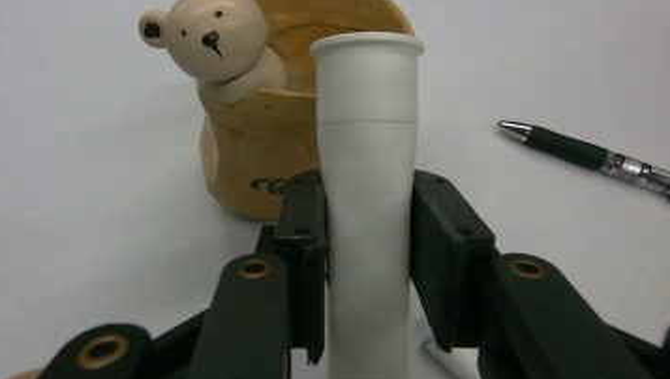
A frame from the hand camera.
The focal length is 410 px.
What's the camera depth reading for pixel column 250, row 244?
~18.0 centimeters
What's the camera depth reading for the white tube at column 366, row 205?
~8.9 centimeters
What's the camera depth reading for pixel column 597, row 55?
~28.0 centimeters
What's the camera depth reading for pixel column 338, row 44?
~8.2 centimeters
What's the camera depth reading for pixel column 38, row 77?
~22.7 centimeters
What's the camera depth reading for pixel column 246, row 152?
~14.3 centimeters
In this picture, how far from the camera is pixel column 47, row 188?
~18.7 centimeters
